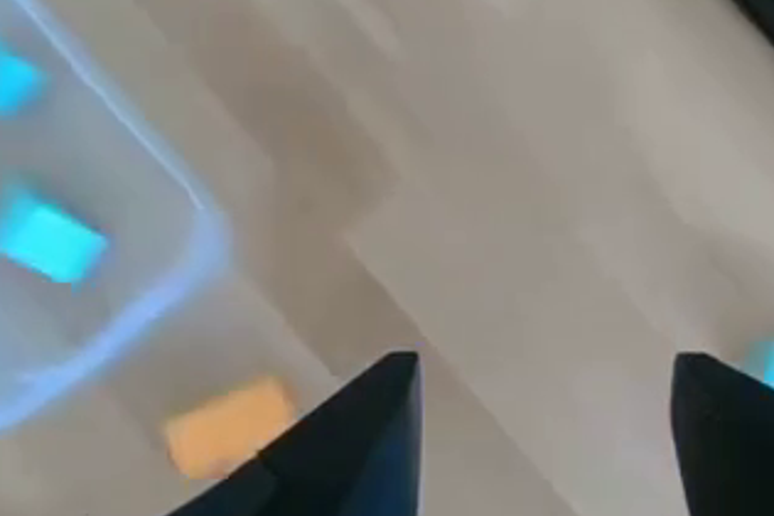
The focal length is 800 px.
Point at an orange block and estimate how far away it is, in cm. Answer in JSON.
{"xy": [215, 436], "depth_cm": 39.8}
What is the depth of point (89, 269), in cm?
41.0
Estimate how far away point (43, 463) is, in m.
0.404
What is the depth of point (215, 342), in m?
0.411
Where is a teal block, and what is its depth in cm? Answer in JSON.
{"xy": [40, 239], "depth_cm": 38.9}
